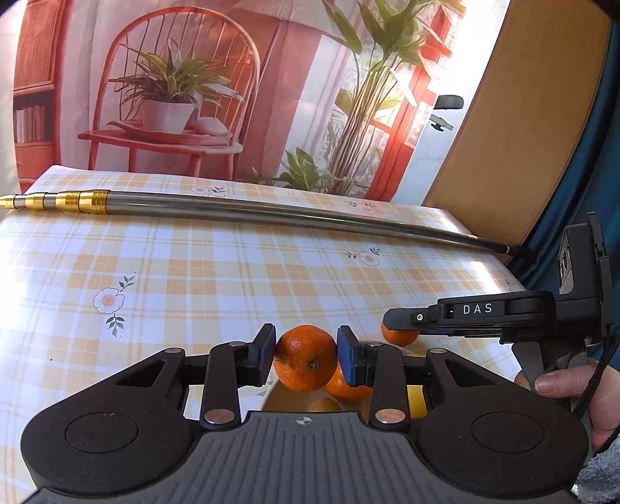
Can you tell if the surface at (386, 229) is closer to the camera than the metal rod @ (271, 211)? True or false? false
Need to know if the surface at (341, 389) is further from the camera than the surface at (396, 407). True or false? true
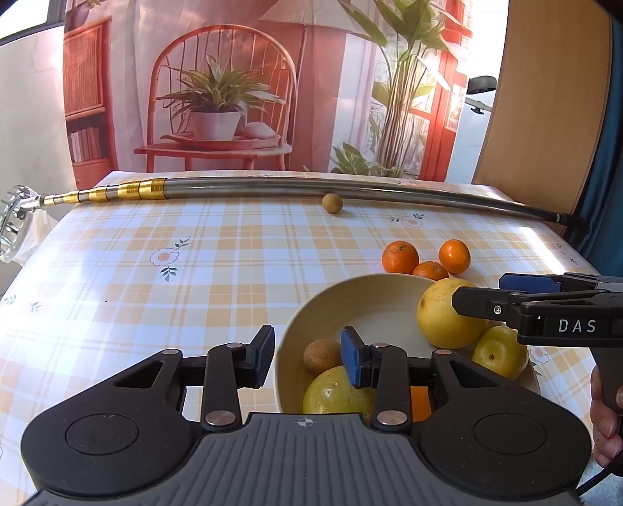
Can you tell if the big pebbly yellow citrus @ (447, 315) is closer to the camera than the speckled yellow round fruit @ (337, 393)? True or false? false
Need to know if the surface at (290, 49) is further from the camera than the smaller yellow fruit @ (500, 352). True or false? true
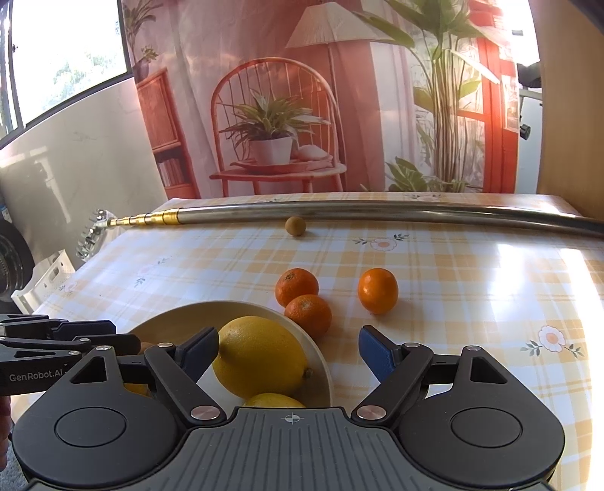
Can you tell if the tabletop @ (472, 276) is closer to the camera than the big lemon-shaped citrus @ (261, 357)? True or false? false
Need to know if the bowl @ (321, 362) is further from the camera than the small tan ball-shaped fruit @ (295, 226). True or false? false
